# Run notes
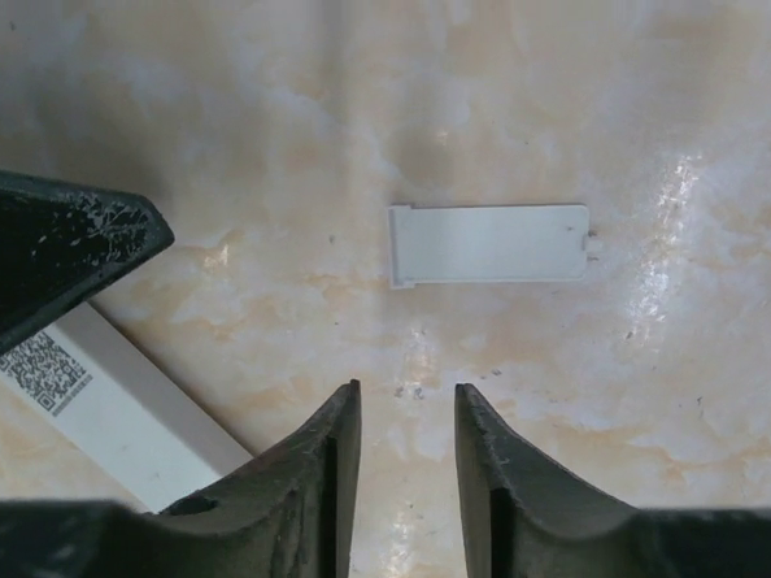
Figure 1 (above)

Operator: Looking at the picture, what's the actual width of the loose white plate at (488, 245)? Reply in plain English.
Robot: I'd put it at 2.4 cm.
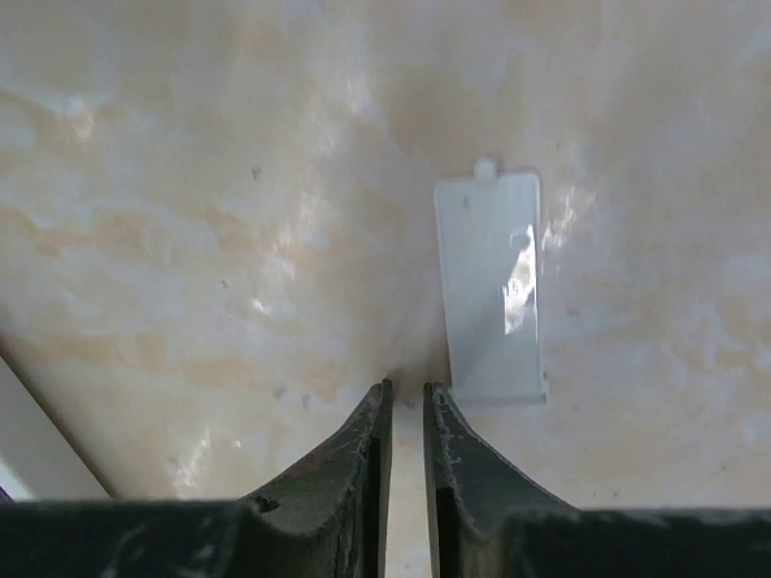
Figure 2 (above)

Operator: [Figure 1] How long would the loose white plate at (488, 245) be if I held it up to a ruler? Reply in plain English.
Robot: It comes to about 6.1 cm.
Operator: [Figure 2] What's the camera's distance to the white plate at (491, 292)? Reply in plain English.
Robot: Roughly 13.9 cm.
